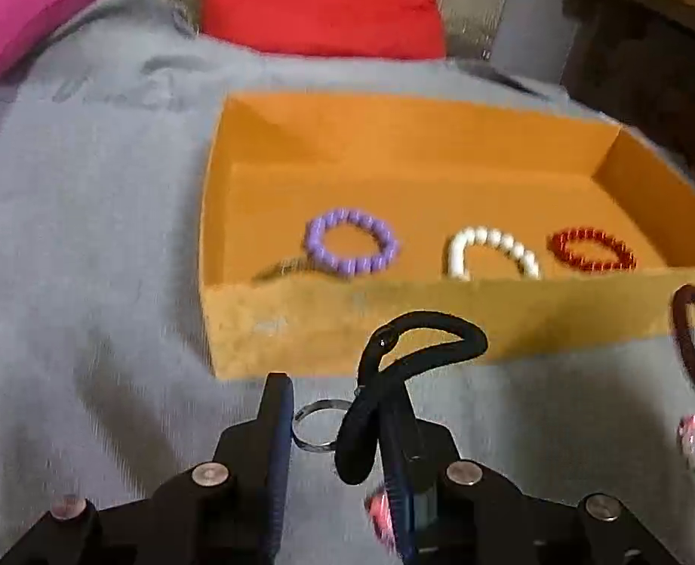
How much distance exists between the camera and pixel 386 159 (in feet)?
1.18

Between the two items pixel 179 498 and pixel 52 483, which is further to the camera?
pixel 52 483

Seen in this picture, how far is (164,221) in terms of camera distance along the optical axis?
291 millimetres

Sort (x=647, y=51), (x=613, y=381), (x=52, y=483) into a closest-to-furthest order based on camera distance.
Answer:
1. (x=52, y=483)
2. (x=613, y=381)
3. (x=647, y=51)

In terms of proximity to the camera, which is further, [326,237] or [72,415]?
[326,237]

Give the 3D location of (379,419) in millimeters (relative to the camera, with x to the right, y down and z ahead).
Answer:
(8, 32, 105)

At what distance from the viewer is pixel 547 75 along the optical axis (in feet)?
3.22

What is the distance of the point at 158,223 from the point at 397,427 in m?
0.25

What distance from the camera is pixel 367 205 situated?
1.066ft

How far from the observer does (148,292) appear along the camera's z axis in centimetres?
24.6

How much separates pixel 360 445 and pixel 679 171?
0.59 metres

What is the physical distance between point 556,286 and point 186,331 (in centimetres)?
18.5

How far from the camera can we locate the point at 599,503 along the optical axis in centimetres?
6.6

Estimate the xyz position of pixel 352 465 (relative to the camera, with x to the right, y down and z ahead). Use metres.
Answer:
(0.001, 0.047, 0.113)

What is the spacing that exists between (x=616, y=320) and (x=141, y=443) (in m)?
0.26

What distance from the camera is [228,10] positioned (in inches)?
23.51

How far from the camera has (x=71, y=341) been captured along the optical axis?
0.21 metres

